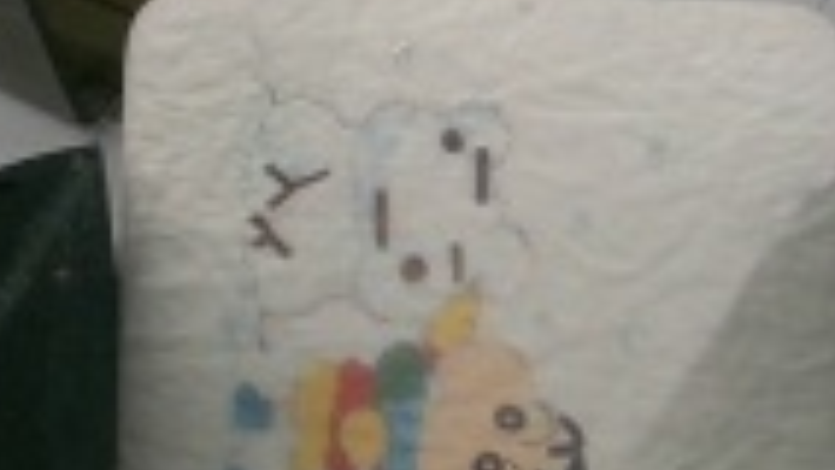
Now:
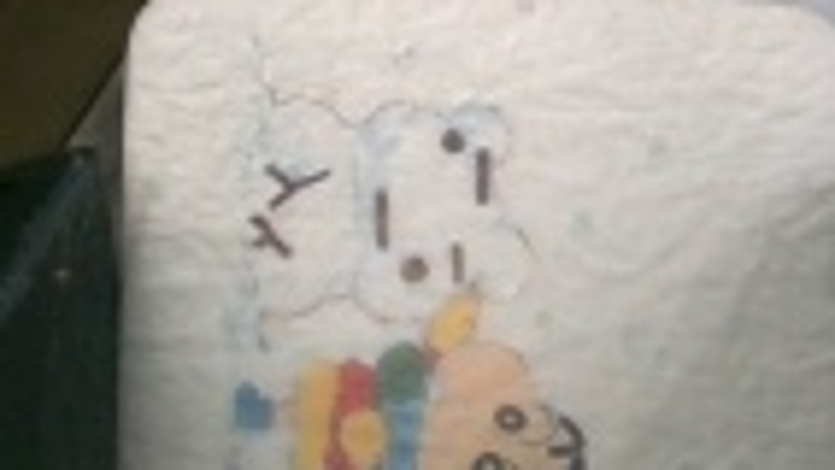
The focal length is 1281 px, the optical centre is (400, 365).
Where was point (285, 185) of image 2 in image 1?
moved
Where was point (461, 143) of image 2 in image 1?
moved
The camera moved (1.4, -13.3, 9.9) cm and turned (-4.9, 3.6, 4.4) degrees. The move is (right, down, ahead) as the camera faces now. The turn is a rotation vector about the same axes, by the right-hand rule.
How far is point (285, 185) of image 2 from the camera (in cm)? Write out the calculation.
Match in image 1: it moved, so can't triangulate
Depth ≈ 10.8 cm
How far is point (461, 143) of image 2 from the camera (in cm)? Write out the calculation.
Match in image 1: it moved, so can't triangulate
Depth ≈ 10.8 cm
